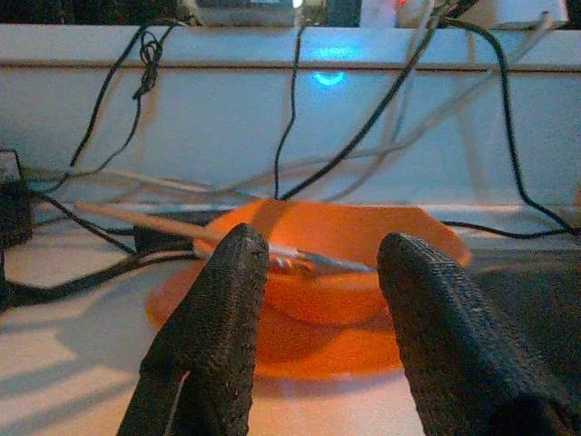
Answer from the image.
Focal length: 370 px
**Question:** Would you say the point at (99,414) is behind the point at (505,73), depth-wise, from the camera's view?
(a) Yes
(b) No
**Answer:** b

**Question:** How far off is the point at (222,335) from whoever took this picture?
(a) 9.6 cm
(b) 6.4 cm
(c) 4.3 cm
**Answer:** b

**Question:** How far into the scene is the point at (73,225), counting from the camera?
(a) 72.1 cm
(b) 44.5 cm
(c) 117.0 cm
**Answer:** b

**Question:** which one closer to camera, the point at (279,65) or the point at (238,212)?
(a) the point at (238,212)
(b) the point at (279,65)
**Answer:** a

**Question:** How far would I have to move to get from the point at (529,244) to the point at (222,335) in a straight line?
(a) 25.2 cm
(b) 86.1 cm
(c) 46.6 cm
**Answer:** c

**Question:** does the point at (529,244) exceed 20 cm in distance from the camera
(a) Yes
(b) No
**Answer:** a

